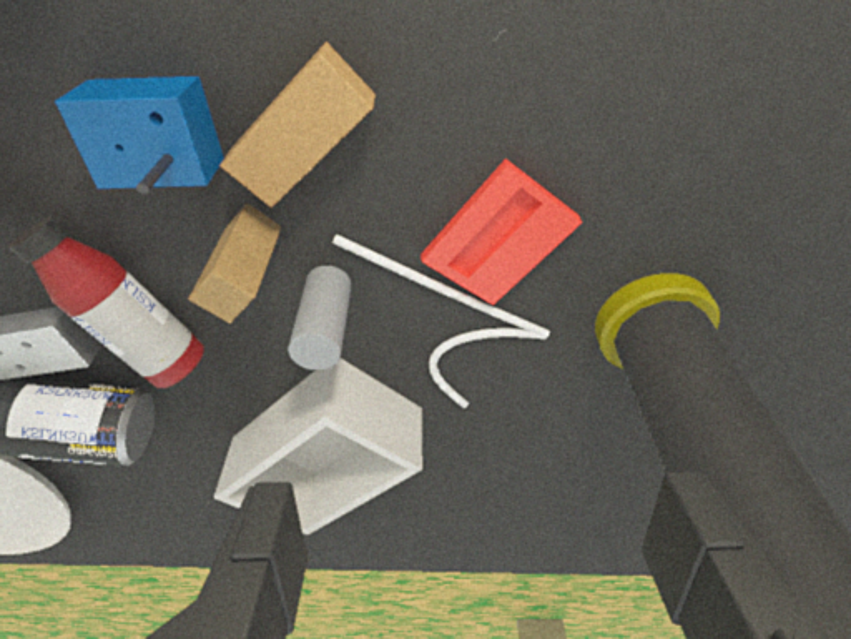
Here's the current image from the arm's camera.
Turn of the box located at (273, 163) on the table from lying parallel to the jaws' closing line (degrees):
41°
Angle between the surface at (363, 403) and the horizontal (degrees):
90°
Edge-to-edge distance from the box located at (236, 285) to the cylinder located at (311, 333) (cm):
3.7 centimetres
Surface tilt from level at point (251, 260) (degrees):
90°
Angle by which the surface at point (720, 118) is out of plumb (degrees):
90°
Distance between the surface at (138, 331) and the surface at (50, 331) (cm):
7.9 centimetres
